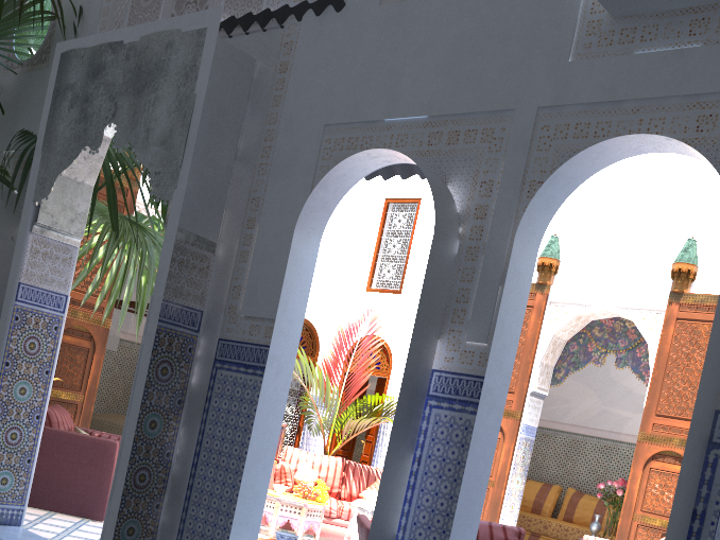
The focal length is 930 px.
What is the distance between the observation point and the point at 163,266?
3.80m

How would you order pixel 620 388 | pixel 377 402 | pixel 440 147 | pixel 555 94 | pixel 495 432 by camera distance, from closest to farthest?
pixel 495 432
pixel 555 94
pixel 440 147
pixel 377 402
pixel 620 388

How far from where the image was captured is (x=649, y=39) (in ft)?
9.83

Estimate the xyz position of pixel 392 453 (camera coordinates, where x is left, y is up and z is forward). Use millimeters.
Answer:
(-109, -602, 3031)

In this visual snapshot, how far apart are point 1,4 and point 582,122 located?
3201 mm

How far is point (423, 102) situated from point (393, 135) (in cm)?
16

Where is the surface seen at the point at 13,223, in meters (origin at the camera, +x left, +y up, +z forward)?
(1.89, 0.25, 5.16)

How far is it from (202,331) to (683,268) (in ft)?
15.5

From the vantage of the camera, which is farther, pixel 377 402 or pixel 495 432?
pixel 377 402

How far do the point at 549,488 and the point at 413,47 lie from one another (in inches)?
293

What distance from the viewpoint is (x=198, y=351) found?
3991 millimetres

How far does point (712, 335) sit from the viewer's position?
2465mm

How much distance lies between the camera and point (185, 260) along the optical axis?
3.93 m

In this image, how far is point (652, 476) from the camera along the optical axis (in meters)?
7.20

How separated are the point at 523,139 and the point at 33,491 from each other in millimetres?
4062

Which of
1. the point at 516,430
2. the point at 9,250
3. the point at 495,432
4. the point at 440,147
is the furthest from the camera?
the point at 516,430

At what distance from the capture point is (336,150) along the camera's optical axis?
3742mm

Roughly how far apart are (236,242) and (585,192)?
198 inches

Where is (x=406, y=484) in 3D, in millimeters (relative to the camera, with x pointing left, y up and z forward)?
(-159, -722, 3097)

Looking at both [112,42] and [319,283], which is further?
[319,283]

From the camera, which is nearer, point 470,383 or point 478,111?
point 470,383

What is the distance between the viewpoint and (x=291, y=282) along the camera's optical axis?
140 inches

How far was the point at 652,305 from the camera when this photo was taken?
7.66 meters
